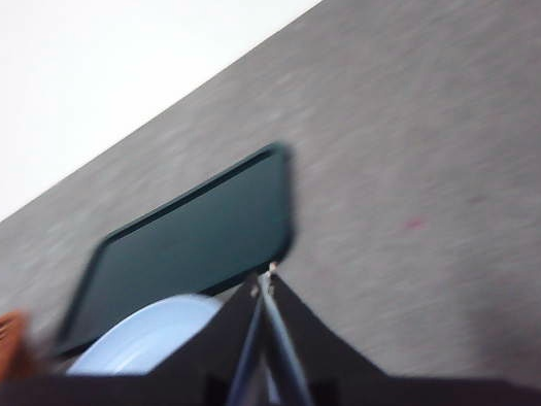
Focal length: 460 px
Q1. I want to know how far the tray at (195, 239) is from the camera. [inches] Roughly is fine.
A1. I'd estimate 17 inches.

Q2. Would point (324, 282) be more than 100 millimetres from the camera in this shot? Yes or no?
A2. Yes

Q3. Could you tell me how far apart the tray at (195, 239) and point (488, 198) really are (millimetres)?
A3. About 252 millimetres apart.

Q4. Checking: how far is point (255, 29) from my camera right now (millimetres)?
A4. Estimated at 729 millimetres.

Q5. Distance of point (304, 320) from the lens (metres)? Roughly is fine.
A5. Close to 0.10 metres.

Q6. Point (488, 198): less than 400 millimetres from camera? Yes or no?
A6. Yes

